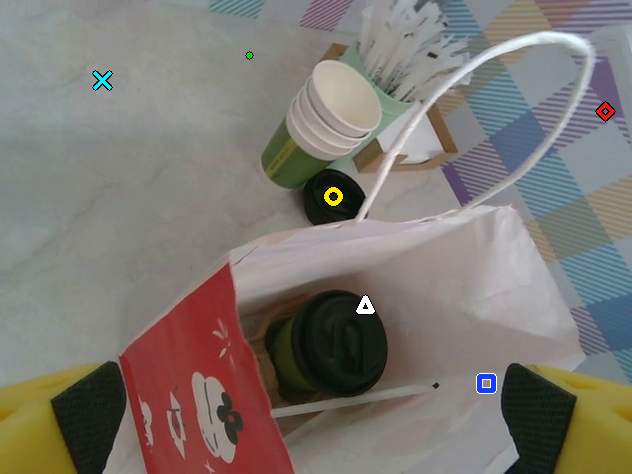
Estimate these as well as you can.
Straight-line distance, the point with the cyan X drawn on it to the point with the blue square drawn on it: 19.0in.
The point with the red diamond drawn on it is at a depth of 23.9in.
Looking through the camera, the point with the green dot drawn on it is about 23.0in away.
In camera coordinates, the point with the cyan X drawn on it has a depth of 17.0in.
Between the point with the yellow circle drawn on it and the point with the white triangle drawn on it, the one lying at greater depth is the point with the yellow circle drawn on it.
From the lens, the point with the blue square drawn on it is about 10.8in away.
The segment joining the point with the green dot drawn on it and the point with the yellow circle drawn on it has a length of 10.1in.
